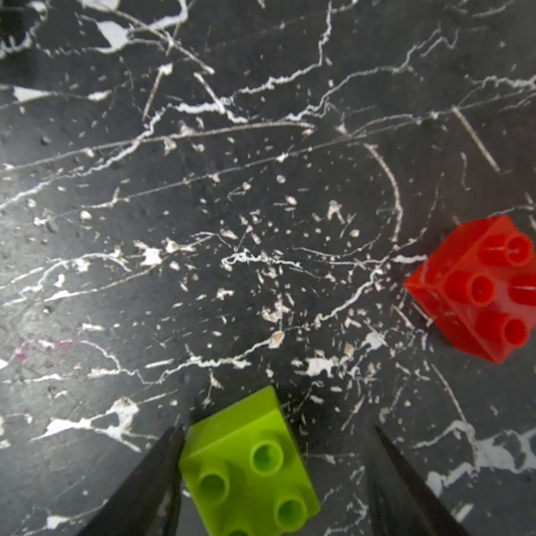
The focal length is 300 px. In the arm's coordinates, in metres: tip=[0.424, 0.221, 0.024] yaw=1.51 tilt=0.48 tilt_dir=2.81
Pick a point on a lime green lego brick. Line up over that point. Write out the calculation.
Lime green lego brick: at (244, 471)
Spot straight below the gripper: (276, 443)
Offset right in the image ≈ -0.011 m
Offset up in the image ≈ -0.002 m
Image right, in the arm's axes = (cos(yaw), sin(yaw)) = (cos(1.51), sin(1.51)) = (0.061, 0.998)
Image up, in the arm's axes = (-sin(yaw), cos(yaw)) = (-0.998, 0.061)
Move = offset right × image right + offset up × image up = -0.011 × (0.061, 0.998) + (-0.002) × (-0.998, 0.061) = (0.001, -0.011) m
Goal = tip + move = (0.424, 0.221) + (0.001, -0.011) = (0.425, 0.210) m
Length of the move = √(0.001² + (-0.011)²) = 0.011 m
Lined up to begin with (within 0.02 m)? 0.011 < 0.02, so yes
